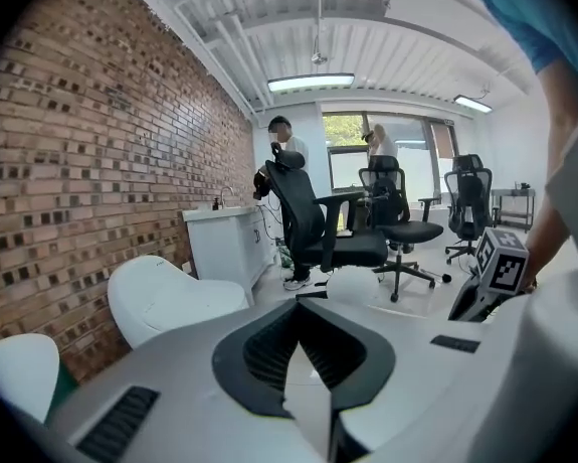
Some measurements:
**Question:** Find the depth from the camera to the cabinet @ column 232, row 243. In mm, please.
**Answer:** 1088 mm.

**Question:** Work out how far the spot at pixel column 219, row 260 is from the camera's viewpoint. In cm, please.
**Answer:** 114.1 cm.

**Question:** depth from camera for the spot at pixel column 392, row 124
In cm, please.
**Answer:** 246.0 cm.

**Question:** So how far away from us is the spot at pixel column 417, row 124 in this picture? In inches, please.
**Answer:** 92.2 in.

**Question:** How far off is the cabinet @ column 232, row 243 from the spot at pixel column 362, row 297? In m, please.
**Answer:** 0.983 m.

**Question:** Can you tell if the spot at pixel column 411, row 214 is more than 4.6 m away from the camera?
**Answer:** No.

